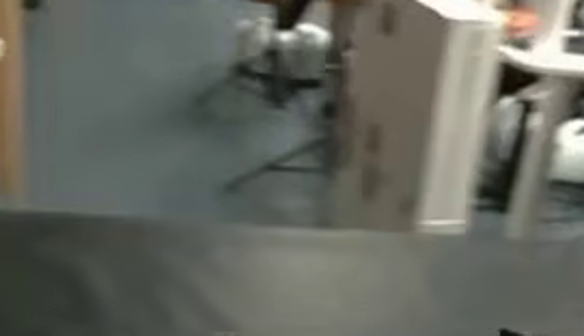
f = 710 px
* **measured depth of point (220,218) (feet):** 7.7
* **distance to point (300,222) minus distance to point (227,270) (feet):** 5.8
* **point (85,244) / point (345,179) distance (feet):** 4.9
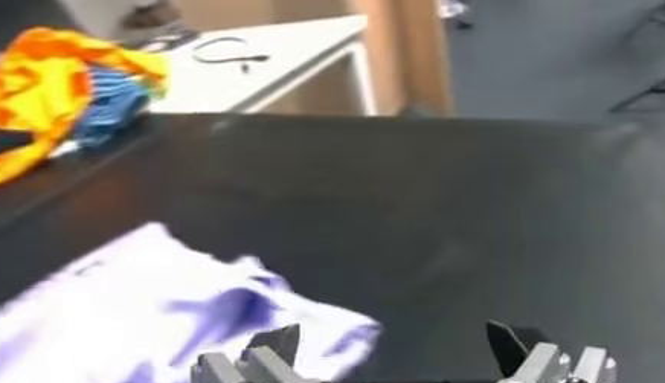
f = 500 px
* **measured depth of point (281,107) (feet):** 8.5
* **distance to point (298,74) minus distance to point (304,286) (feet):** 2.2
* **point (377,174) / point (298,74) distance (feet):** 2.0
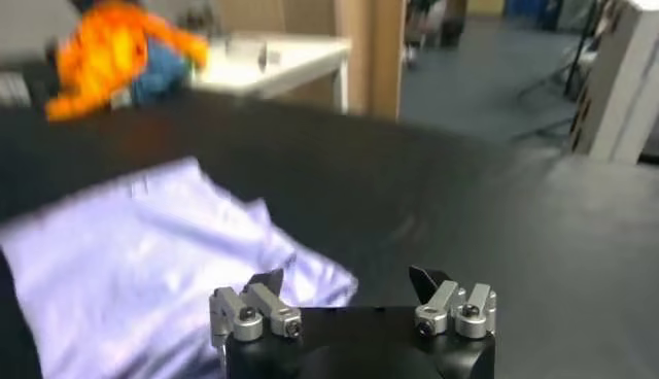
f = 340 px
* **measured depth of point (385,293) (feet):** 0.8
* **distance to point (263,111) minus distance to point (630,216) (feet):** 0.6
* **point (385,293) / point (45,207) distance (feet):** 1.1
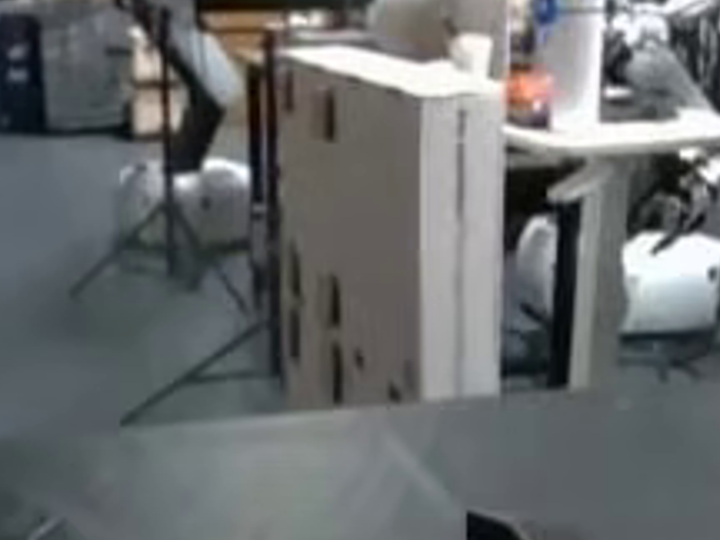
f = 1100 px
* **measured depth of point (131,265) (feet):** 12.2
* **point (211,51) / point (435,321) distance (feet):** 8.0
